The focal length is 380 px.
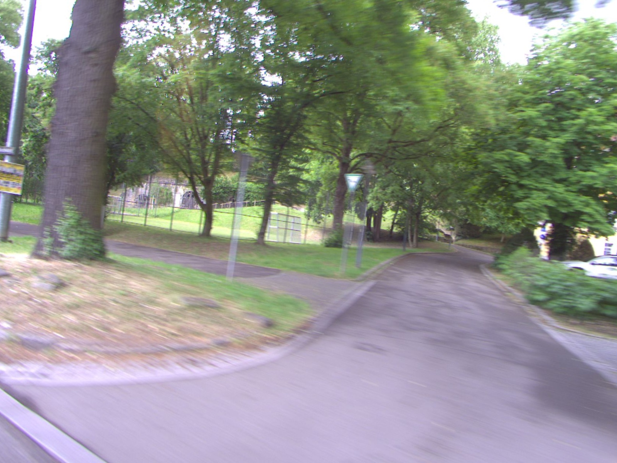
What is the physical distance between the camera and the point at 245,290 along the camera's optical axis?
7.79 meters

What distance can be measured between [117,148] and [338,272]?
16067mm

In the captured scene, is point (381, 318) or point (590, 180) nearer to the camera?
point (381, 318)

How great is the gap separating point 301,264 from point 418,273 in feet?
17.2

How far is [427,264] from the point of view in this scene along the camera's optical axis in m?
20.5

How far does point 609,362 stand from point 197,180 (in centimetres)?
1923

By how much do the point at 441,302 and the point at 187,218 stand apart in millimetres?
47899

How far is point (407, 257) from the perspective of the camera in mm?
23913

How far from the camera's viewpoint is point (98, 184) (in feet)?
21.1

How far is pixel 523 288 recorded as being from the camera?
1180cm

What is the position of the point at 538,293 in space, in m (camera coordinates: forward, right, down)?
(10.32, 6.26, 1.62)

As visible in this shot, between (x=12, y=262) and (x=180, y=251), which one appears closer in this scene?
(x=12, y=262)

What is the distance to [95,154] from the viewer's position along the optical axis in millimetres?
6296

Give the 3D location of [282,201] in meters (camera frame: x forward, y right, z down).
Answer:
(18.71, -1.26, -1.39)

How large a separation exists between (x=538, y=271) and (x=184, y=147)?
16.3m

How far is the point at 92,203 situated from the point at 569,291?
10.6 m

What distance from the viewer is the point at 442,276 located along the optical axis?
15437 mm

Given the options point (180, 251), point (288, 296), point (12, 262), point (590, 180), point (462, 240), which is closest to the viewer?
point (12, 262)

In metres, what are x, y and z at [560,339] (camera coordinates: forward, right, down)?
(7.17, 4.77, 1.97)

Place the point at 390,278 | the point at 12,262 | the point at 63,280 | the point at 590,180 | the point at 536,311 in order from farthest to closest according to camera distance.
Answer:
1. the point at 590,180
2. the point at 390,278
3. the point at 536,311
4. the point at 12,262
5. the point at 63,280

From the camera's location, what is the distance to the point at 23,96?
11112 mm

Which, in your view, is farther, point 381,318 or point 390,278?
point 390,278

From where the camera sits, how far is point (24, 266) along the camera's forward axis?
19.1ft
